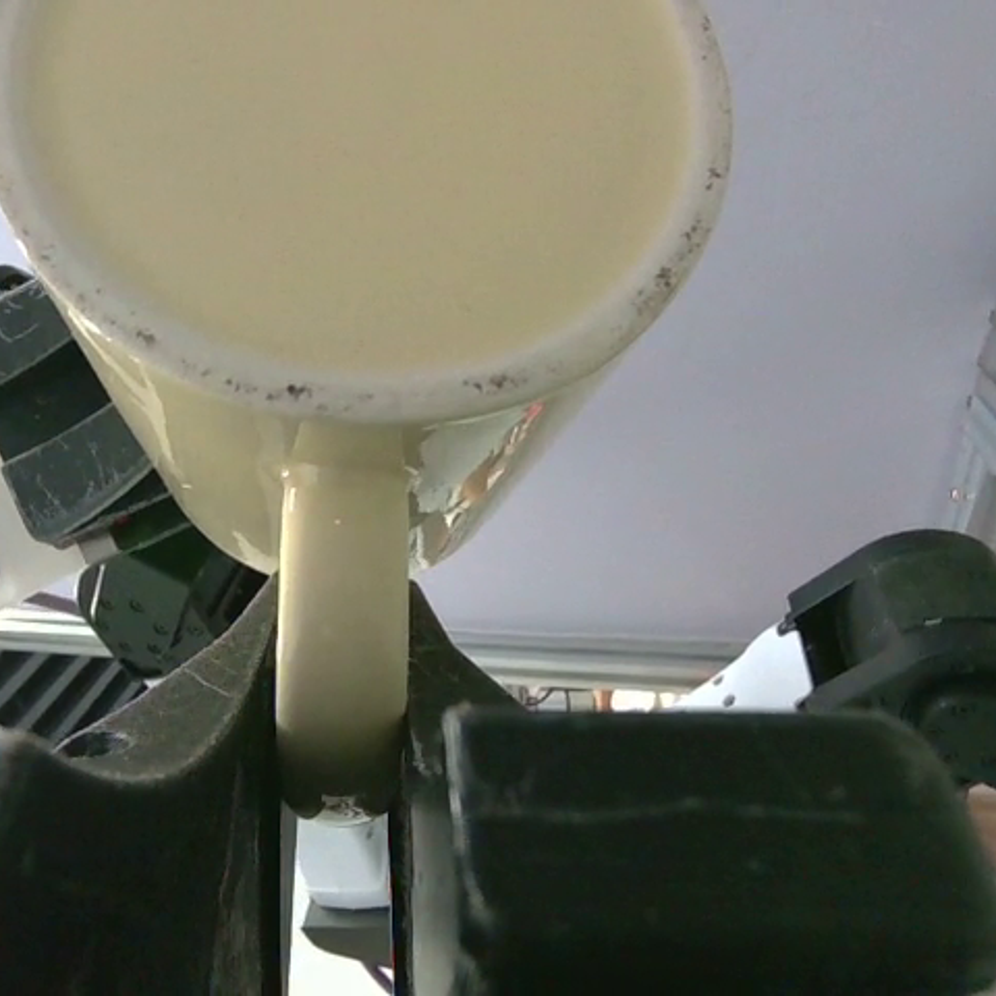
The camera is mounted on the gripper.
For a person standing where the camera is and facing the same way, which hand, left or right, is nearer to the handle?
Left
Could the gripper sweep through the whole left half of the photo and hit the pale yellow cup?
Yes
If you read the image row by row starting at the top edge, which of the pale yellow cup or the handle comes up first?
The pale yellow cup
